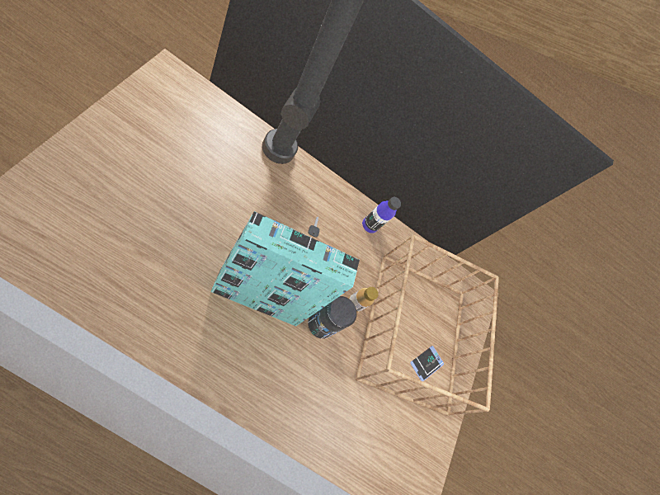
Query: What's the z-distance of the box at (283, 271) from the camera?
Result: 0.774m.
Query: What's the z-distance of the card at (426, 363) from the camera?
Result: 1.096m.
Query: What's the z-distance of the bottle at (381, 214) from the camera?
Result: 1.104m.
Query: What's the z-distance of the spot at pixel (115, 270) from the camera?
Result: 0.887m.
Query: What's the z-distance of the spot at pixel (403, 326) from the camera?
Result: 1.110m.
